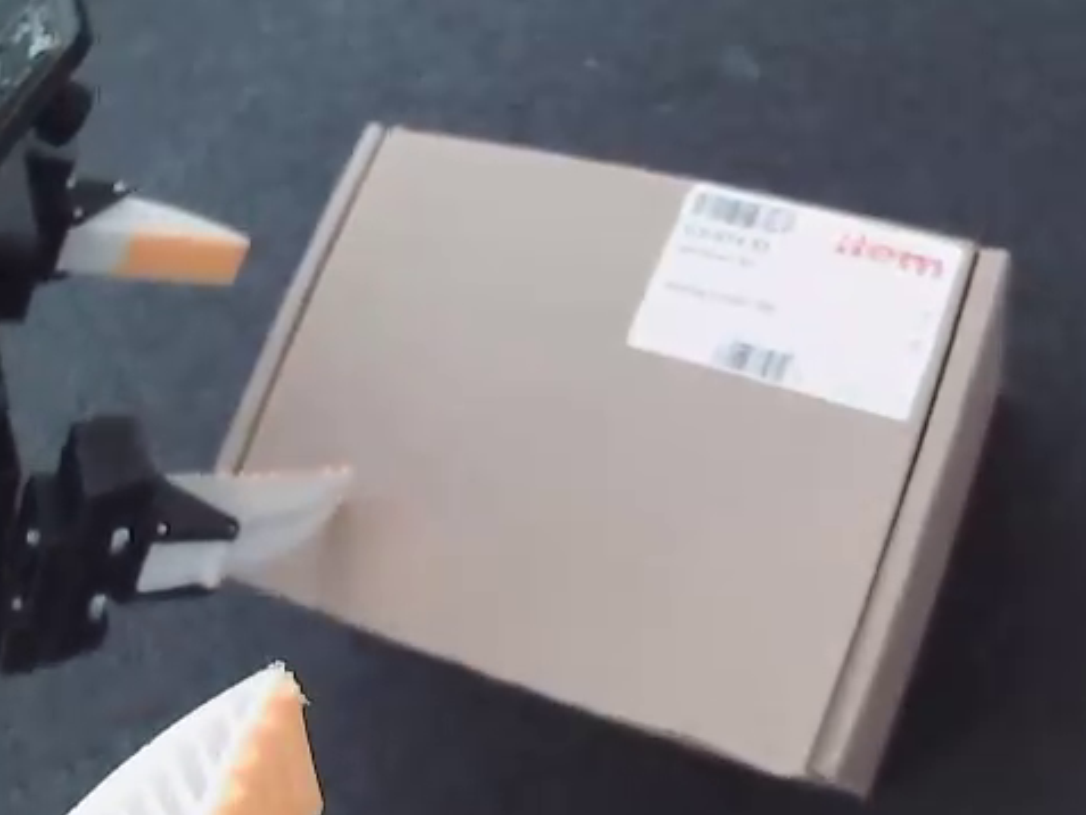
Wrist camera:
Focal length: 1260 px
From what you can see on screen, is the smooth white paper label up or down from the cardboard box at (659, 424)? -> up
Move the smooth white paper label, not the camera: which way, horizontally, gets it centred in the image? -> left
